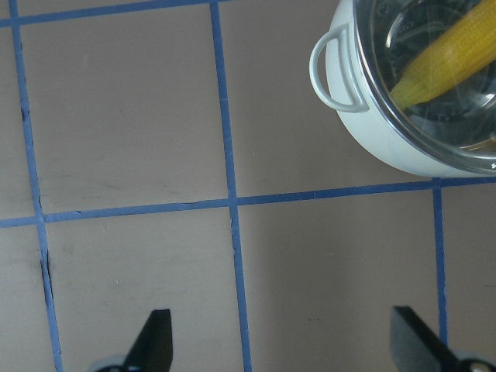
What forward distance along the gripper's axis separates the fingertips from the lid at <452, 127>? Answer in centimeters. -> About 22 cm
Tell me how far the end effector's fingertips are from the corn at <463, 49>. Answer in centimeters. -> About 31 cm
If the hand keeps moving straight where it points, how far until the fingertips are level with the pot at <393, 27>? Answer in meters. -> About 0.23 m
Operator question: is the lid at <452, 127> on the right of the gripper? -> Yep
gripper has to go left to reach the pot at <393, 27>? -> Nope
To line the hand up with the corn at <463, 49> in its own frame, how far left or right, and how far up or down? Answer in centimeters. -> 18 cm to the right; 16 cm up
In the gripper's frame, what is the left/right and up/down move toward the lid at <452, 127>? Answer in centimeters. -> 20 cm to the right; 10 cm up
